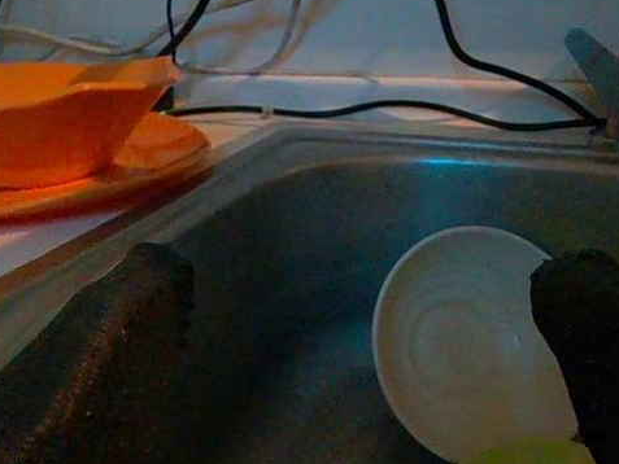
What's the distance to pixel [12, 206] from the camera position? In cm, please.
26.0
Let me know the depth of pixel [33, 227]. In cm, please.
26.5
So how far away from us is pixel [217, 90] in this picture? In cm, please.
50.7
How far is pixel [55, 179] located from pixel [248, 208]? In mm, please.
111
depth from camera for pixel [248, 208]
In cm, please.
31.9
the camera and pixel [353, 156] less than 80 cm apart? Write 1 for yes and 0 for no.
1
